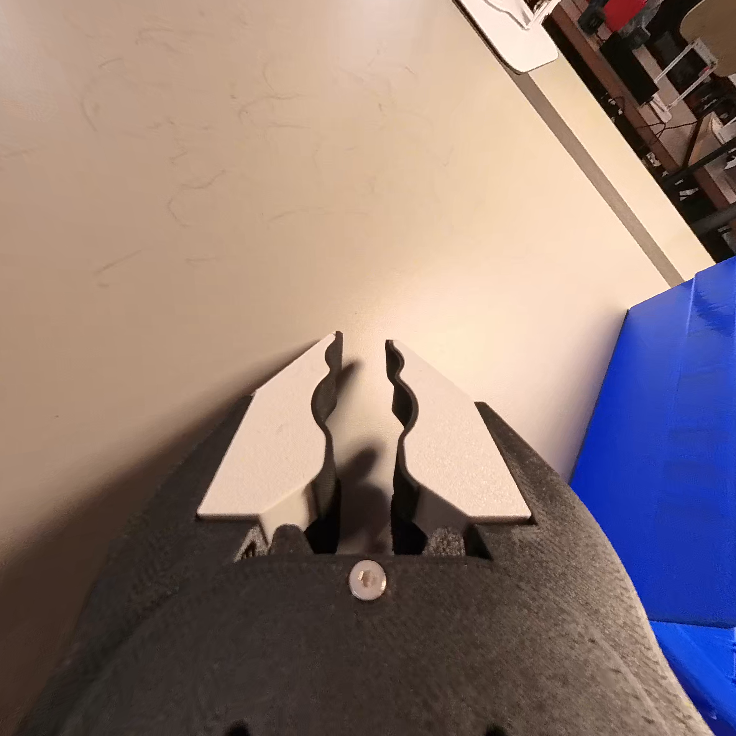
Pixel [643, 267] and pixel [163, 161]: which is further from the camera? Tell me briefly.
Pixel [643, 267] is farther.
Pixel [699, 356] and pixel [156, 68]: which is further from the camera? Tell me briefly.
Pixel [699, 356] is farther.
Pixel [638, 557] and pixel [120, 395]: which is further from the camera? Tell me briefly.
Pixel [638, 557] is farther.
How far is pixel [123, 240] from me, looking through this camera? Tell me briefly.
About 12.9 cm from the camera.
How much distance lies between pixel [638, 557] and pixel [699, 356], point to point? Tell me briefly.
Around 14.0 cm.
